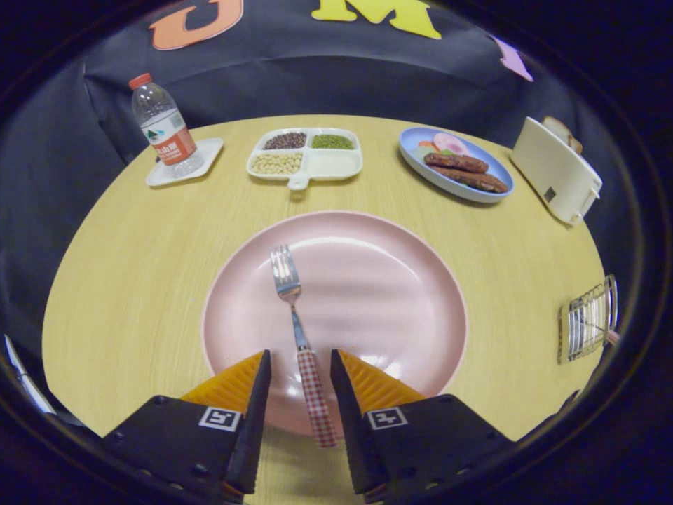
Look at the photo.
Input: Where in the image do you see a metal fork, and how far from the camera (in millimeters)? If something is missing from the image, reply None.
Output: 296,330, 159 millimetres
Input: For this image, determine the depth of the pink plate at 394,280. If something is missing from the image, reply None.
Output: 192 millimetres.
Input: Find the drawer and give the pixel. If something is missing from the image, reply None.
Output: None
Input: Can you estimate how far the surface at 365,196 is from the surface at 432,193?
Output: 99 millimetres.
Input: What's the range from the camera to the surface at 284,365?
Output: 146 millimetres.
